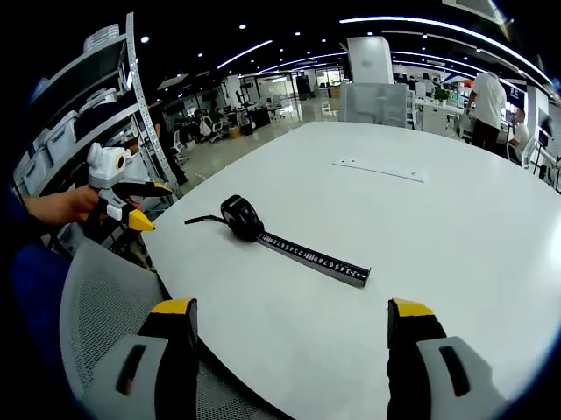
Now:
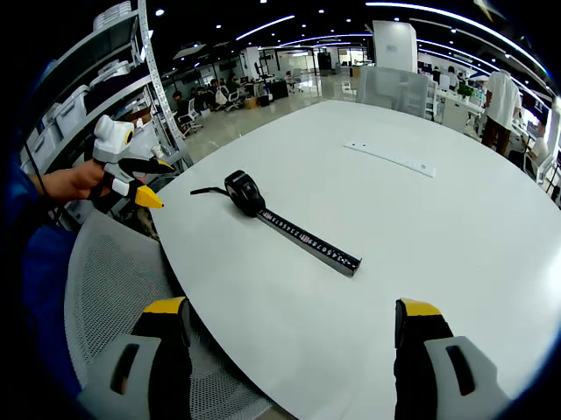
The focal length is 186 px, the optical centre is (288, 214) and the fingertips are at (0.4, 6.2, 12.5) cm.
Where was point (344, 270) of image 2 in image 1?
[355, 281]
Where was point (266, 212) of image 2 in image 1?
[265, 235]
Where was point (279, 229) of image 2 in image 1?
[281, 251]
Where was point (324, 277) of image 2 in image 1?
[331, 291]
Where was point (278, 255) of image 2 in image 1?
[283, 275]
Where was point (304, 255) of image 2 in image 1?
[310, 272]
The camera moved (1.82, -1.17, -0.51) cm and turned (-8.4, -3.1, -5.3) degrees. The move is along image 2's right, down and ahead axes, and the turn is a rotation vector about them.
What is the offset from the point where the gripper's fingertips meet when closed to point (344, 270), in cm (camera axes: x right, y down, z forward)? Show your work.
Match in image 1: (355, 281)
Lens distortion: too large to triangulate
Estimated depth ≈ 26.2 cm
Right of the camera ≈ 8.5 cm
Down from the camera ≈ 8.3 cm
From the fingertips = (right, down, depth) − fingertips = (8.5, 8.3, 26.2) − (0.4, 6.2, 12.5) = (8.1, 2.1, 13.7) cm
Between the fingers? no
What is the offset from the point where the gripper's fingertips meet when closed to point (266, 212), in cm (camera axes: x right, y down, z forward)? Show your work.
Match in image 1: (265, 235)
Lens distortion: small
Without the rotation = (265, 235) rotated by (8.4, 3.1, 5.3) degrees = (275, 206)
Disparity in x = 275 − 266 = 9 px, too small to triangulate
Estimated depth ≈ 37.4 cm
Right of the camera = (x − centre x) × depth ÷ focal length = (266 − 288) × 37.4 ÷ 186 = -4.4 cm
Down from the camera = (y − centre y) × depth ÷ focal length = (212 − 214) × 37.4 ÷ 186 = -0.4 cm
From the fingertips = (right, down, depth) − fingertips = (-4.4, -0.4, 37.4) − (0.4, 6.2, 12.5) = (-4.8, -6.6, 24.9) cm
Between the fingers? no
